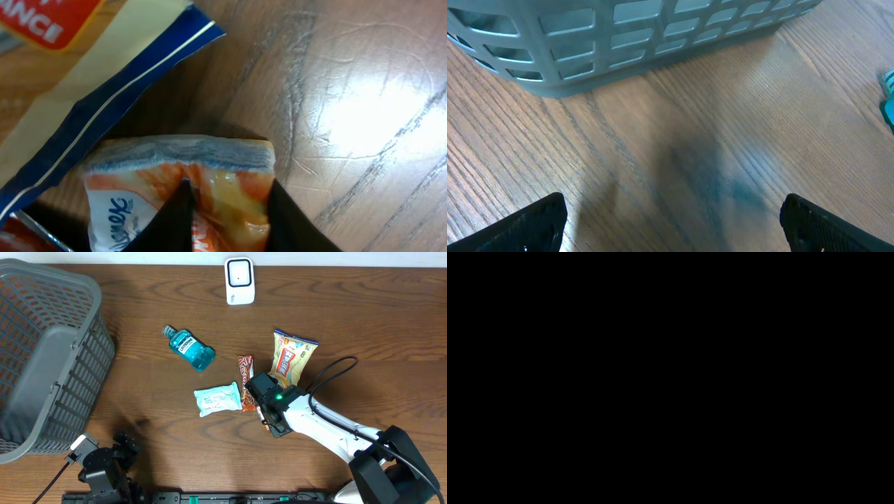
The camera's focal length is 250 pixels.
How far away is the orange packet at [228, 165] from the hand's fingertips? In centimeters, please. Answer in JSON.

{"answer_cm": 2.3}

